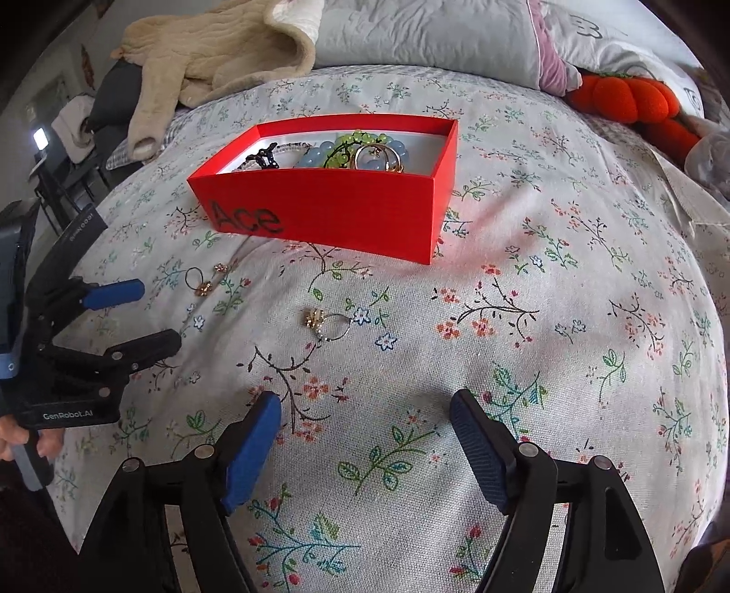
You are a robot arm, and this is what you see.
1. Camera distance of the spot at pixel (x=165, y=363)? Reply in plain English.
The spot at pixel (x=165, y=363) appears at a camera distance of 14.3 cm.
2. How distant is the spot at pixel (x=393, y=267) from the spot at pixel (x=461, y=501)? Reply in plain English.
The Euclidean distance from the spot at pixel (x=461, y=501) to the spot at pixel (x=393, y=267) measures 12.0 cm.
3. For my depth test, please say which of the spot at pixel (x=461, y=501) and the spot at pixel (x=337, y=290) is the farther object. Reply in plain English.
Looking at the spot at pixel (x=461, y=501) and the spot at pixel (x=337, y=290), the one further back is the spot at pixel (x=337, y=290).
4. Is the spot at pixel (x=369, y=296) nearer to the point the photo was taken from than the spot at pixel (x=518, y=425)?
no
5. please estimate depth for the spot at pixel (x=441, y=198)
Reply in plain English.
From where the picture was taken, the spot at pixel (x=441, y=198) is about 14.1 cm away.
6. Let me know the depth of the spot at pixel (x=393, y=267). Reply in plain English.
The photo places the spot at pixel (x=393, y=267) at a depth of 15.2 cm.
7. Distance, the spot at pixel (x=518, y=425) to the spot at pixel (x=165, y=363)? Reply in plain English.
The direct distance between the spot at pixel (x=518, y=425) and the spot at pixel (x=165, y=363) works out to 19.8 cm.
